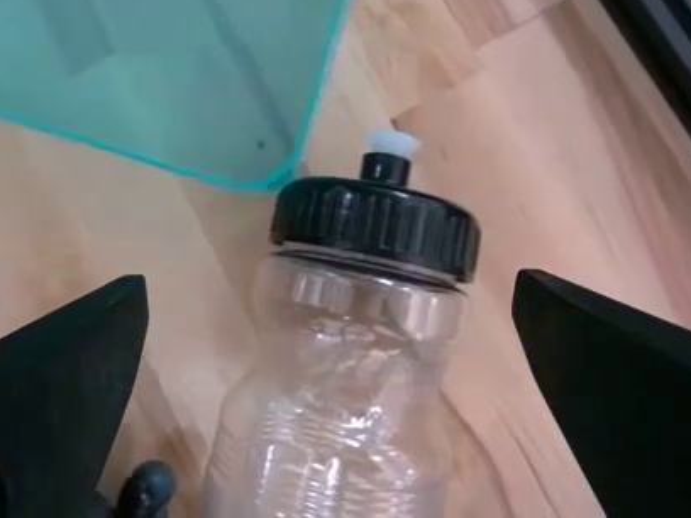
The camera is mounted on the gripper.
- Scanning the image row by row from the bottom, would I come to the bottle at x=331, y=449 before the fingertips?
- Yes.
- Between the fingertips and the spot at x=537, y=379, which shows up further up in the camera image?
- In the camera image, the fingertips appear further up.
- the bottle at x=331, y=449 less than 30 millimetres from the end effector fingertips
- no
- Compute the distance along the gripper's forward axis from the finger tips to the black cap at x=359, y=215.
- Something like 4.9 centimetres.
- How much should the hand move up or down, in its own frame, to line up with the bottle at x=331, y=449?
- Move the gripper 5.9 centimetres down.
